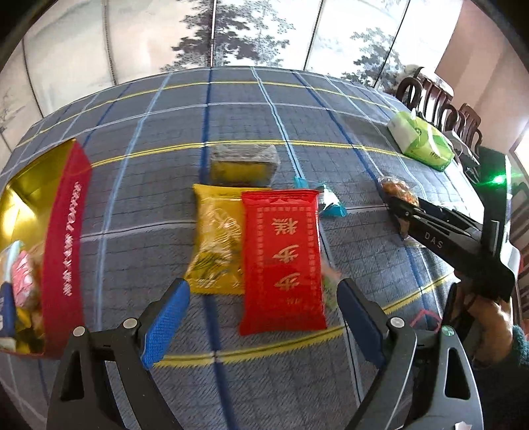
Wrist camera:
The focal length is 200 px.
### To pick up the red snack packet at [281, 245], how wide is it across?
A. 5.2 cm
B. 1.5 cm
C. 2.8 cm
A

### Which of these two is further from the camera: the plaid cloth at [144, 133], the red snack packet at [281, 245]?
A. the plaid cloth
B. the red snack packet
A

